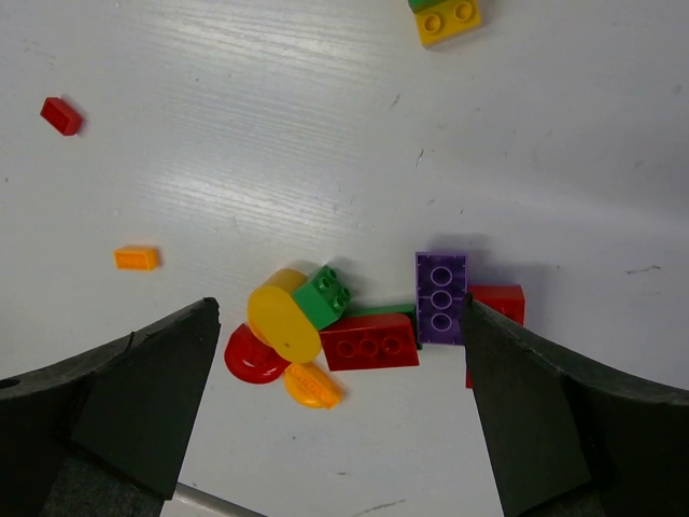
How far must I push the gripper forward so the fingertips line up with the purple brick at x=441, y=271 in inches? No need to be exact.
3 in.
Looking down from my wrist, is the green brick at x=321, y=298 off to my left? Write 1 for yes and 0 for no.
1
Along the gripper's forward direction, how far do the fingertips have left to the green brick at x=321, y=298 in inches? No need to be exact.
3 in.
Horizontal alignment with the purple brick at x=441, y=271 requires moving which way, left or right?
Right.
